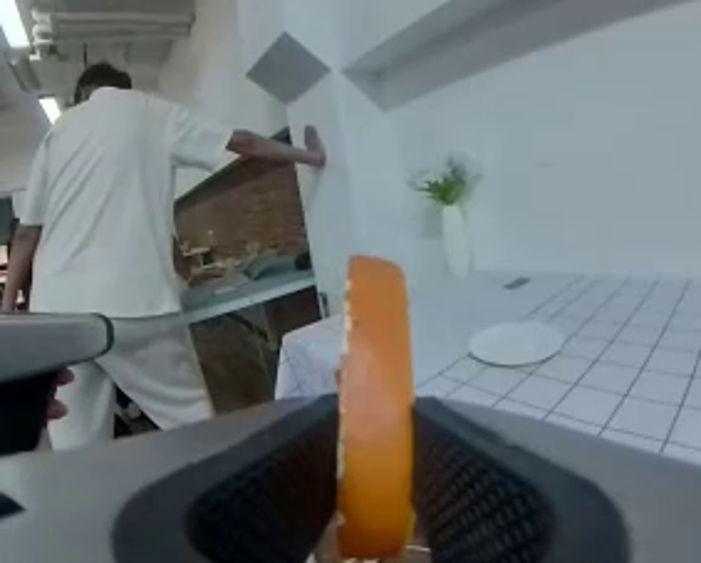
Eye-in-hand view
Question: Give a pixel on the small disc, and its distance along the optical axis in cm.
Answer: (518, 348), 57.0cm

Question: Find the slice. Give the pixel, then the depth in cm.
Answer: (372, 407), 11.1cm

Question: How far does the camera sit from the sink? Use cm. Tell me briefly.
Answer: I can't answer that: there isn't a sink in the photo.

